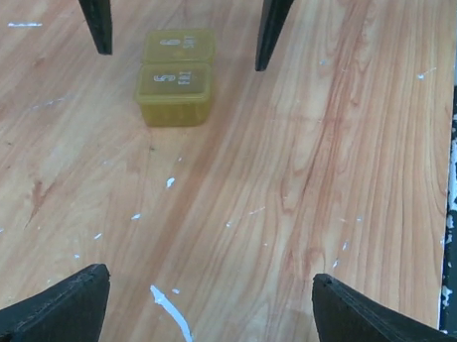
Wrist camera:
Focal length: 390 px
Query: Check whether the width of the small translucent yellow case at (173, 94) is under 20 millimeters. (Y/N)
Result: N.
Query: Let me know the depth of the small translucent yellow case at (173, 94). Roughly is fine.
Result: 205 millimeters.
